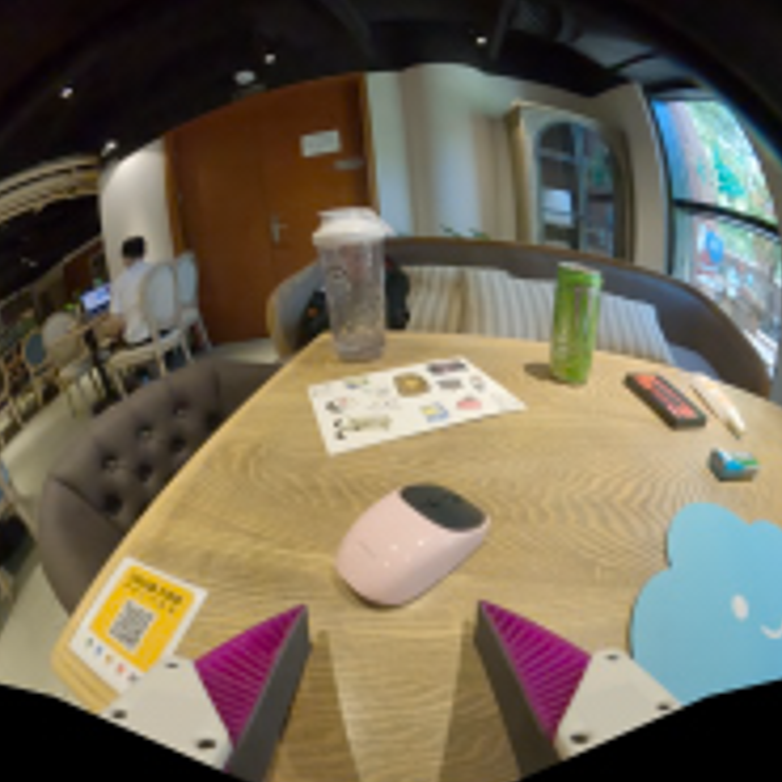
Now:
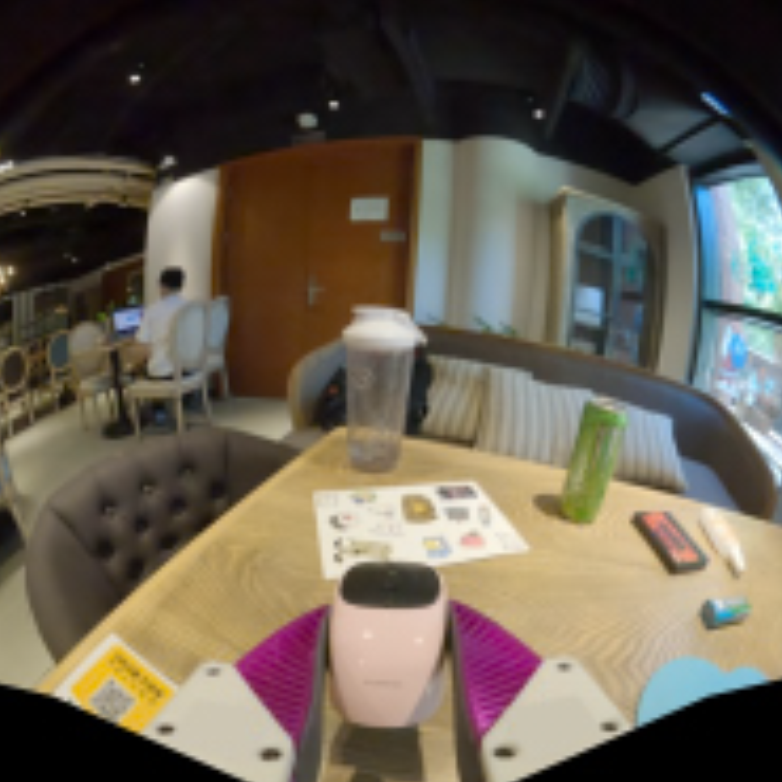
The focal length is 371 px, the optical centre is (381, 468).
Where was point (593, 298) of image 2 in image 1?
[561, 199]
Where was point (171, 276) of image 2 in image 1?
[132, 246]
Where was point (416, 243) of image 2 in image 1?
[374, 166]
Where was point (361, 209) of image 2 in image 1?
[313, 144]
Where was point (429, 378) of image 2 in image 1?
[406, 287]
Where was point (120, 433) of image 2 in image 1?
[109, 404]
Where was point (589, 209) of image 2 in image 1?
[546, 119]
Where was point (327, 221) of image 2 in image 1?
[280, 162]
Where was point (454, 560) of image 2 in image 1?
[453, 421]
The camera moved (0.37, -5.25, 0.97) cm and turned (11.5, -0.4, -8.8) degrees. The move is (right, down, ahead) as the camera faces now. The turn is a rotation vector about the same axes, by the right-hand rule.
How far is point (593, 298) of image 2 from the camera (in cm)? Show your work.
In image 1: (561, 199)
Lens distortion: too large to triangulate
Depth by eye: about 201.6 cm
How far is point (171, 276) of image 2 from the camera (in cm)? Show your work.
In image 1: (132, 246)
Lens distortion: too large to triangulate
Depth by eye: about 203.5 cm
